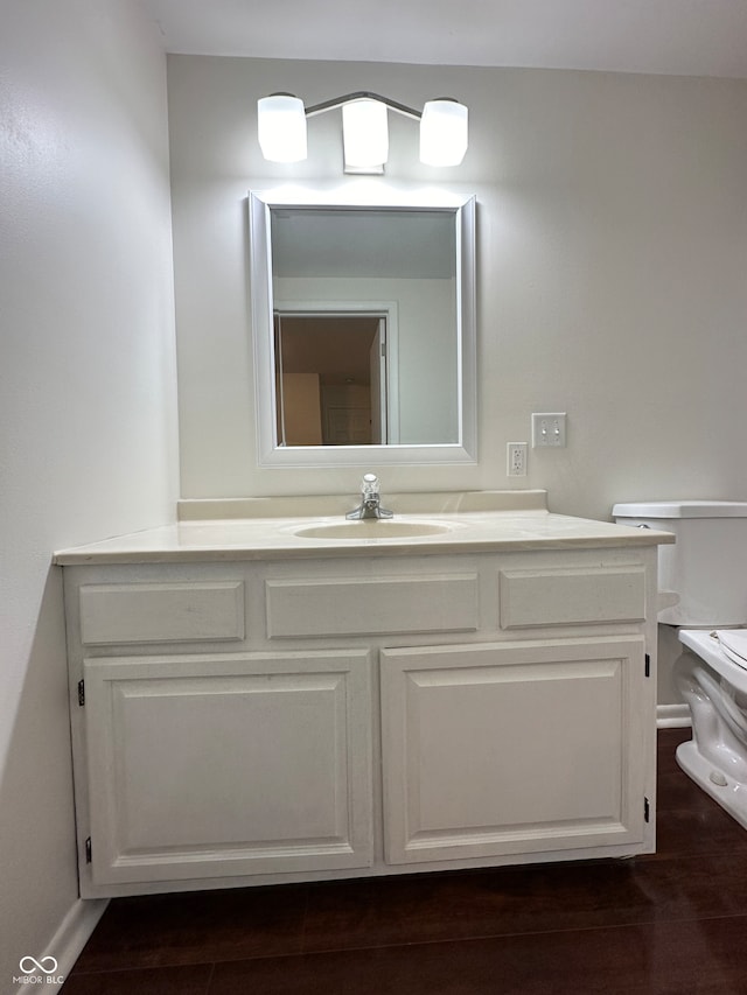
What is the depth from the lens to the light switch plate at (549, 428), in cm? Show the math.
Edge pixels: (549, 412), (549, 448)
Actual span across the line of sight ≈ 10.9 cm
Span in pixels = 448 − 412 = 36 px
Focal length ≈ 540 px
Distance from the camera = focal length × actual span / span in pixels = 540 × 10.9 / 36 = 163.5 cm
